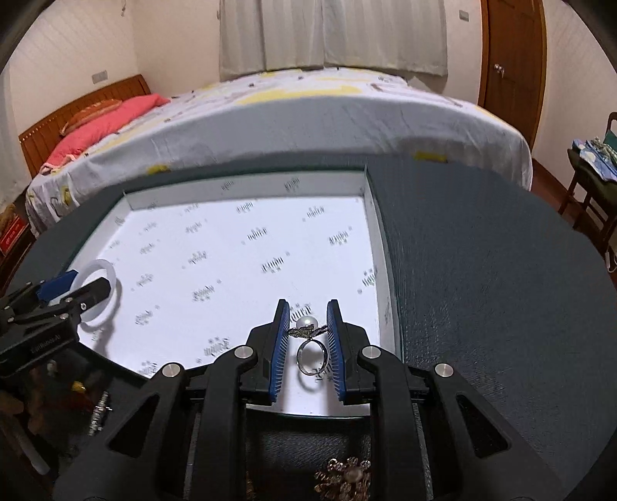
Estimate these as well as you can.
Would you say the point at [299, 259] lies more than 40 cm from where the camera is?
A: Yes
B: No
B: No
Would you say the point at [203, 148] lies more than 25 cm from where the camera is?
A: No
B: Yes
B: Yes
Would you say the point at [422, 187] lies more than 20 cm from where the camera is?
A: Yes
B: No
A: Yes
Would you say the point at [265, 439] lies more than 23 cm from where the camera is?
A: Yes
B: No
B: No
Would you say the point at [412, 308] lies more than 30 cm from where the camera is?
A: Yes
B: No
B: No
